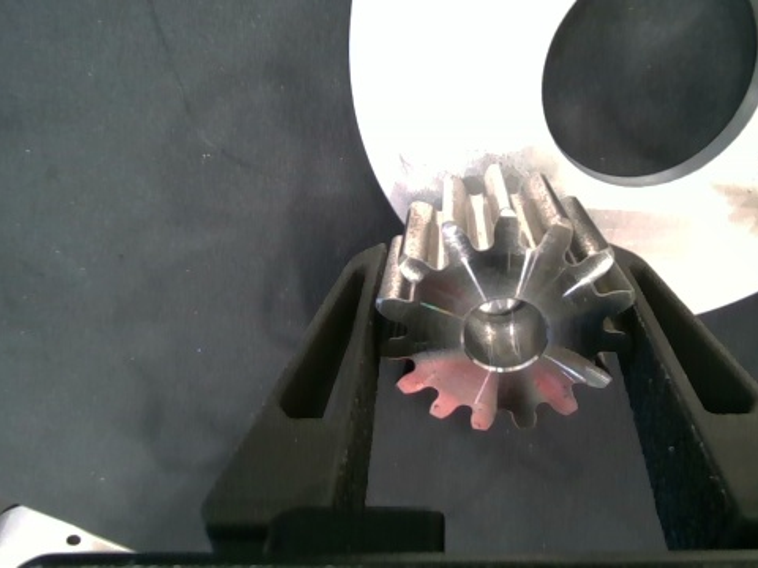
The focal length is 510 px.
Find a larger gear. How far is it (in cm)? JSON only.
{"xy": [507, 289], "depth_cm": 9.4}
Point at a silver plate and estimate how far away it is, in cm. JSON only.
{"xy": [447, 56], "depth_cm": 11.6}
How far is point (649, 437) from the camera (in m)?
0.091
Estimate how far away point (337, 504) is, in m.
0.067
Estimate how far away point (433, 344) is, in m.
0.100
